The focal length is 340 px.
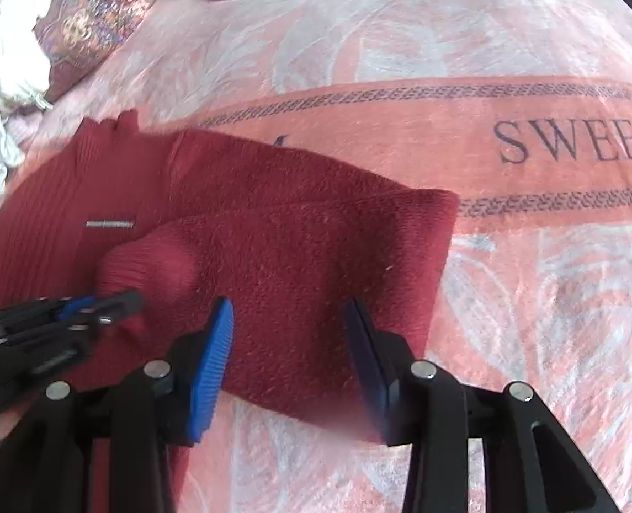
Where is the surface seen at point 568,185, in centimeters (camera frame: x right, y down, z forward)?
(18.7, -4.6, 19.3)

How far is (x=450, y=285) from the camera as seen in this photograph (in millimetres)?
197

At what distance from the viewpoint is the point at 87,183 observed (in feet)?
1.06

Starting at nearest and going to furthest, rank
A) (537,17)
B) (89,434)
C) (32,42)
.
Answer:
(89,434), (537,17), (32,42)

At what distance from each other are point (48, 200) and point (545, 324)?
0.53m

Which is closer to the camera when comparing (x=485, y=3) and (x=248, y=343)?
(x=248, y=343)

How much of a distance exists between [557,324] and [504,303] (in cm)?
4.1

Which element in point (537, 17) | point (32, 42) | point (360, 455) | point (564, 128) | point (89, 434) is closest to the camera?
point (89, 434)

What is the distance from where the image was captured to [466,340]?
0.18 m

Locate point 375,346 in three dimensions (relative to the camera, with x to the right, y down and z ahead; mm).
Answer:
(17, 25, 92)

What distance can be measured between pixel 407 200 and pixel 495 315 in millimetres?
90

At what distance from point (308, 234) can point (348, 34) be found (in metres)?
0.25

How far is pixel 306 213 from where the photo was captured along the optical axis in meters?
0.21

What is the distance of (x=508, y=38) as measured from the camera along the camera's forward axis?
250 millimetres

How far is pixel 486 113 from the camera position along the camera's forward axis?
23.0 centimetres

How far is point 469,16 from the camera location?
0.27 meters

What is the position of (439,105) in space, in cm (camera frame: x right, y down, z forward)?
(10.4, -12.1, 24.4)

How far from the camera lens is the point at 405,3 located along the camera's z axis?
306mm

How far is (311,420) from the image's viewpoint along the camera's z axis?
0.588ft

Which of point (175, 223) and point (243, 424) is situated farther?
point (175, 223)

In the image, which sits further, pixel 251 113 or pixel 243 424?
pixel 251 113

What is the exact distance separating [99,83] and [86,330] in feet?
1.76

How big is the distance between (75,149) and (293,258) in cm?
38.1
